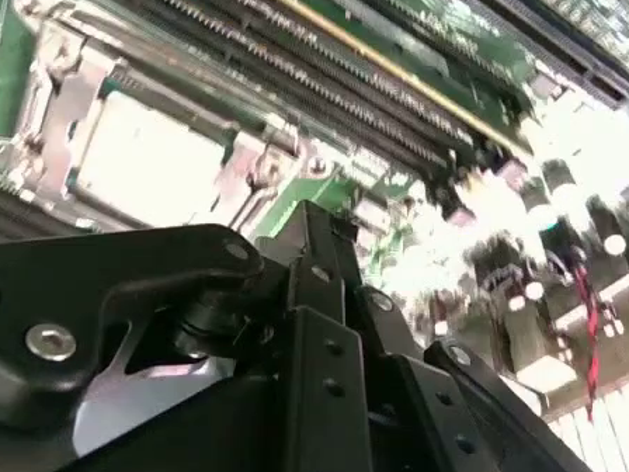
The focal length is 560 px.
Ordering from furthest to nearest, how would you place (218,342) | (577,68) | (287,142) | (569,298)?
(569,298), (287,142), (577,68), (218,342)

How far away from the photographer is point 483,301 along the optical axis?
21.4 centimetres

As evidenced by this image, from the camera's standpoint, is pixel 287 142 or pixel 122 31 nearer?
pixel 122 31

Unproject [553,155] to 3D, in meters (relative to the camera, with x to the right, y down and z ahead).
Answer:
(0.071, -0.024, 0.172)

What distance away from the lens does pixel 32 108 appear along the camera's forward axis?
166mm

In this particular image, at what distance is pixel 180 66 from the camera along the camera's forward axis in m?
0.158

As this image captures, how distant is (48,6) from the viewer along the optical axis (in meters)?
0.150

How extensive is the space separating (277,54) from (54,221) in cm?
10.9

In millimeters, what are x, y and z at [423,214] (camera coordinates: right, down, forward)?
(36, -7, 190)

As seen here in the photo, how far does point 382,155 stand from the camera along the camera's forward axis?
0.173m

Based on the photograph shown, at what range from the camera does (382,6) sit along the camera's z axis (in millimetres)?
144

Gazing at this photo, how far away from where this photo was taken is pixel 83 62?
0.154 m

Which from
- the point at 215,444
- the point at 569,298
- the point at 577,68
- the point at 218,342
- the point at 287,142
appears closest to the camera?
the point at 215,444

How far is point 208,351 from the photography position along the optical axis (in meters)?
0.106

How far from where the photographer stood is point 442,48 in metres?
0.149

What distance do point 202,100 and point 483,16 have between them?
3.10 inches

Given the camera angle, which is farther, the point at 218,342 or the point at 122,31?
the point at 122,31

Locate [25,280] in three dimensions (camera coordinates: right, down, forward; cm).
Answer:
(-4.1, 0.6, 7.6)

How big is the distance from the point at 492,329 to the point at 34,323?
18.0 cm

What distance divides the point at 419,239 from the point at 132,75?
0.105 metres

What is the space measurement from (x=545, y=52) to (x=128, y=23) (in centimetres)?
10.9

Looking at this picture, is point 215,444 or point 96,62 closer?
point 215,444
